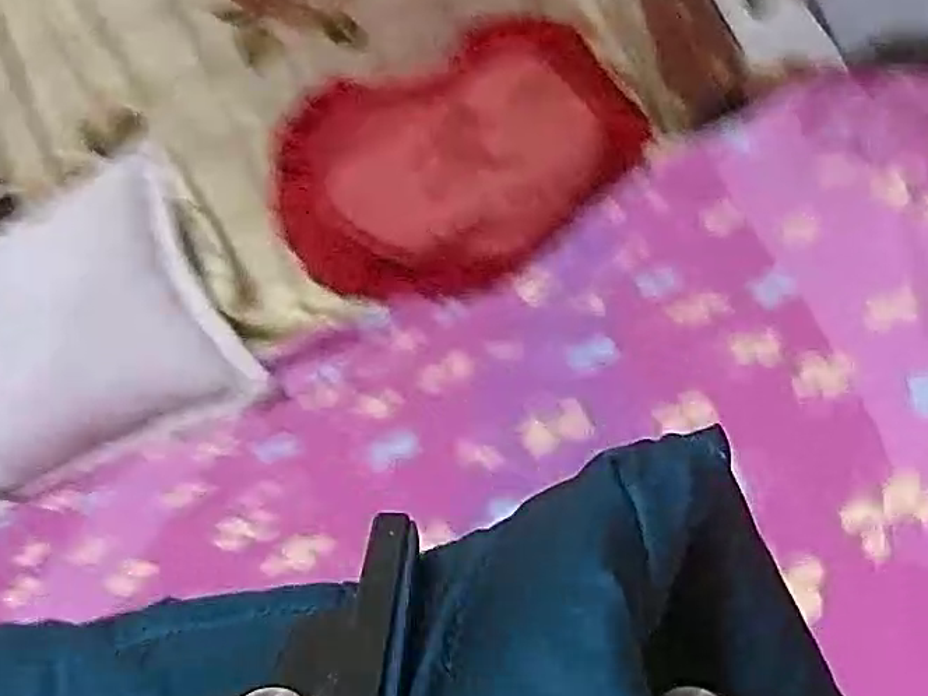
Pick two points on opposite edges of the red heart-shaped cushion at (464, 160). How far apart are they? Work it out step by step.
Actual size ≈ 46.5 cm
Edges: (285, 231), (627, 97)
Size in the image = √((627 - 285)² + (231 - 97)²) = 367 px
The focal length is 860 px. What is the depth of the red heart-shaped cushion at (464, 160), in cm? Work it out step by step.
Depth = focal length × actual size / size in the image = 860 × 46.5 / 367 = 109.0 cm
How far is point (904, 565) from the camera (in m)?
0.32
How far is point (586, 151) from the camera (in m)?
1.00
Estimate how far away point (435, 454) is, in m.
0.58
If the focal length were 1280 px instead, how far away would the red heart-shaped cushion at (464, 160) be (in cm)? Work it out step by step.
Depth = focal length × actual size / size in the image = 1280 × 46.5 / 367 = 162.2 cm
